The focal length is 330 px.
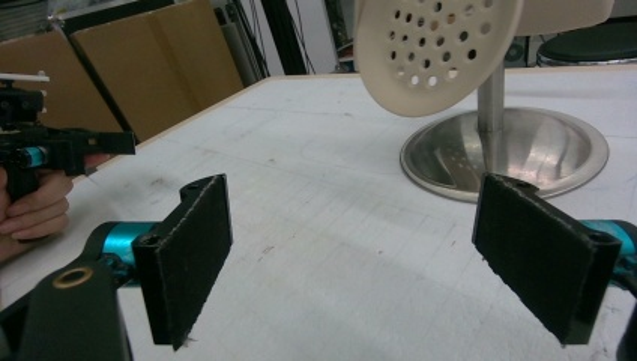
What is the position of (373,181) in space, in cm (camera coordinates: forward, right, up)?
(27.8, 4.6, -0.1)

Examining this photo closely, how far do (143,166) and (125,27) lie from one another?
1.59 meters

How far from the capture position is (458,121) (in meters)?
0.30

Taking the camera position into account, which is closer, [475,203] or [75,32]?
[475,203]

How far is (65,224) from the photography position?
1.136 feet

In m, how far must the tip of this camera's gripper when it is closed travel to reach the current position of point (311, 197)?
0.17

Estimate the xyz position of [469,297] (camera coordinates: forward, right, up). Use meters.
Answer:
(0.167, 0.078, -0.060)

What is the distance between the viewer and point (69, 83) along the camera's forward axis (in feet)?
5.15

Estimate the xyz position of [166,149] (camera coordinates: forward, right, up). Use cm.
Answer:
(50.4, -23.7, 4.7)

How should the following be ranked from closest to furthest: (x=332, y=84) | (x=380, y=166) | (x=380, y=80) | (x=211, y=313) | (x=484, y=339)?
1. (x=484, y=339)
2. (x=211, y=313)
3. (x=380, y=80)
4. (x=380, y=166)
5. (x=332, y=84)

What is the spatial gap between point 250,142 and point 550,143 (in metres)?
0.32

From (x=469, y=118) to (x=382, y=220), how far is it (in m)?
0.15

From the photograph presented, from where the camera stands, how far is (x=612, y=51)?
838mm

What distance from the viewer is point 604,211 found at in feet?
0.62

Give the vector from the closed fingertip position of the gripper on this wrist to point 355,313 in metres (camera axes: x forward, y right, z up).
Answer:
(0.065, 0.011, -0.066)

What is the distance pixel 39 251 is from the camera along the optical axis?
0.34 meters

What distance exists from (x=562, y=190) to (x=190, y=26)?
2.06 meters

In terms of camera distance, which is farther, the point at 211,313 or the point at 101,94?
the point at 101,94

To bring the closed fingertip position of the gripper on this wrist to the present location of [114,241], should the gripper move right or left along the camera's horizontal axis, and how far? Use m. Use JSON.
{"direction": "left", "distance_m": 0.055}

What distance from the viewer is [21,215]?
0.31 meters

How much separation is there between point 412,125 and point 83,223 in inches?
14.98

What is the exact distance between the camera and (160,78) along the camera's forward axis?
5.870 feet

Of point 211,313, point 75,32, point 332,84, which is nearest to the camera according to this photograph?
point 211,313

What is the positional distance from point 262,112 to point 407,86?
1.060 ft

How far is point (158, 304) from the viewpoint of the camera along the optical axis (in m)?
0.07

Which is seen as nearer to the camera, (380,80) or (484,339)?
(484,339)

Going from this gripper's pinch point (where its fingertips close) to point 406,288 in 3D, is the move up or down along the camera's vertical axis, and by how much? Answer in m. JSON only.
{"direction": "down", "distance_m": 0.054}
